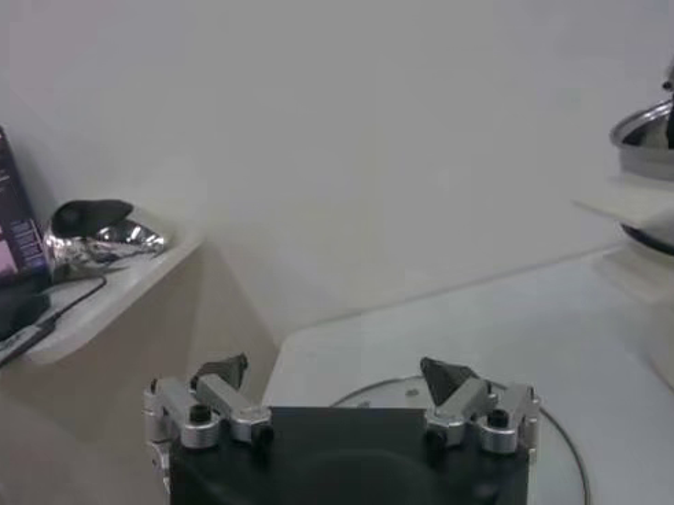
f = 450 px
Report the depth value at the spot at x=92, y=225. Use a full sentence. Looking through the camera, the spot at x=92, y=225 is about 64.8 cm away.
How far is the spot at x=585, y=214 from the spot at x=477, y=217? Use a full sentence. The 3D distance between the spot at x=585, y=214 and the spot at x=477, y=217 comes to 15.0 cm.
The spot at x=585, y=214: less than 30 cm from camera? nope
